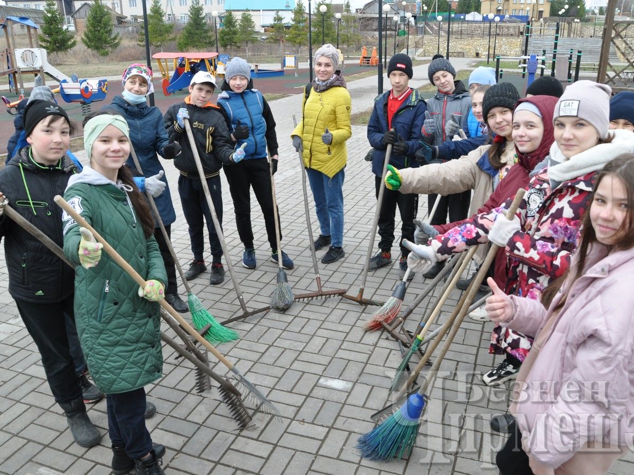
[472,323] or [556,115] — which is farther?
[472,323]

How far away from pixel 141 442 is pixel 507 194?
2503mm

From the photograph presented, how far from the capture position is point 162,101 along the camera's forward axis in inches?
788

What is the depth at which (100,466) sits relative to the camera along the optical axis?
3.14 metres

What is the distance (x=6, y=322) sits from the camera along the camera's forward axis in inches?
188

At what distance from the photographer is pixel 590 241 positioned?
2077mm

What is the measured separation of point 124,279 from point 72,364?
99cm

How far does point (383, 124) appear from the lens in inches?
209

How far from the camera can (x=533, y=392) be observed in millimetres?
2090

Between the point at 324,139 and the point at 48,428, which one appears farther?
the point at 324,139

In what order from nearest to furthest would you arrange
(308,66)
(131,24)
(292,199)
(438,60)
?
(438,60) < (292,199) < (308,66) < (131,24)

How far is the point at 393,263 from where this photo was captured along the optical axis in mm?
5759

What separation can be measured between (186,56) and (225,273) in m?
16.8

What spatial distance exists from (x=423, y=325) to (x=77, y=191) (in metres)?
2.72

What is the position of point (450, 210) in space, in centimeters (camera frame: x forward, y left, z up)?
(517, -131, 26)

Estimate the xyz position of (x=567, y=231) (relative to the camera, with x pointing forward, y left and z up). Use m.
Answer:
(2.58, -1.22, 0.03)

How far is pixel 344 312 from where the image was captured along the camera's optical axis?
4.80m

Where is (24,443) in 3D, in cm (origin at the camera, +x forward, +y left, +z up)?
(334, 179, -126)

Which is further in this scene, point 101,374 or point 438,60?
point 438,60

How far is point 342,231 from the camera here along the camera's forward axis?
5.84m

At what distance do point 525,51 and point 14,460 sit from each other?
26.0 m

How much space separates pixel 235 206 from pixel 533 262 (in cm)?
356

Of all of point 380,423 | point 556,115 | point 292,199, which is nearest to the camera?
point 556,115
